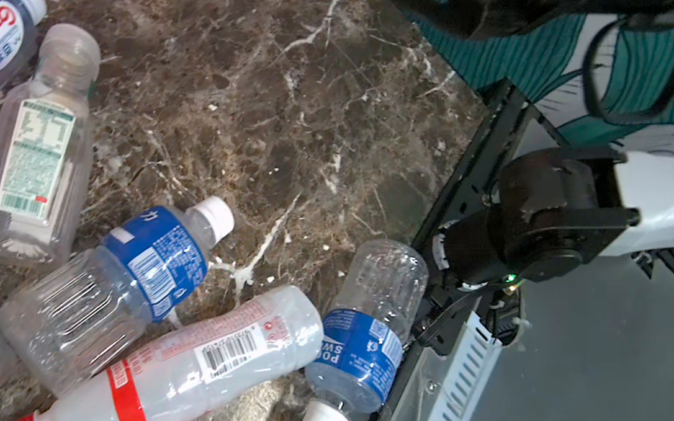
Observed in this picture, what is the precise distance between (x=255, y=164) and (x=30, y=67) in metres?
0.20

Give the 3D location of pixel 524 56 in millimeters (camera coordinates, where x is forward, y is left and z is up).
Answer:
(648, -232, 183)

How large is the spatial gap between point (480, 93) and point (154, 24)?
0.45 meters

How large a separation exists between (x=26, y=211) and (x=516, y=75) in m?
0.63

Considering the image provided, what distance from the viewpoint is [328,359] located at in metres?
0.30

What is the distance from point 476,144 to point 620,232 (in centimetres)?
24.5

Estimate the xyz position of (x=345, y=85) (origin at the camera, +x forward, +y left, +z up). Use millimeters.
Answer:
(492, -3, 125)

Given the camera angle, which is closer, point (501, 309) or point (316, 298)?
point (316, 298)

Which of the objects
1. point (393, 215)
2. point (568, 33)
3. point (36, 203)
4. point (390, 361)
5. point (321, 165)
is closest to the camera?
point (36, 203)

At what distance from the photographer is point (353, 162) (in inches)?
17.87

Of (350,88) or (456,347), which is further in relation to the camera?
(350,88)

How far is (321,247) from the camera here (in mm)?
392

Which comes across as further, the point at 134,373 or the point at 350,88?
the point at 350,88

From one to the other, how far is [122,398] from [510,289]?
0.42m

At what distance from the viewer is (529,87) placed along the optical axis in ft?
2.20

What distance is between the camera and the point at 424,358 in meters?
0.41

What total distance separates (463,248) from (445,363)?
0.10 metres

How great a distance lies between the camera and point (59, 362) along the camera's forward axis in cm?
19.1

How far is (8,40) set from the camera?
252 mm

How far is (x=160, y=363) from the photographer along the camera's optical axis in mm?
228

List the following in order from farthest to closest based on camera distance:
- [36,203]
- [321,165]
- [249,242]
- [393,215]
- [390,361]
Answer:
[393,215], [321,165], [249,242], [390,361], [36,203]

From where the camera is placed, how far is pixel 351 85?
0.50 m

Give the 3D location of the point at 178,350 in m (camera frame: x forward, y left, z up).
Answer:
(0.236, 0.097, -0.080)
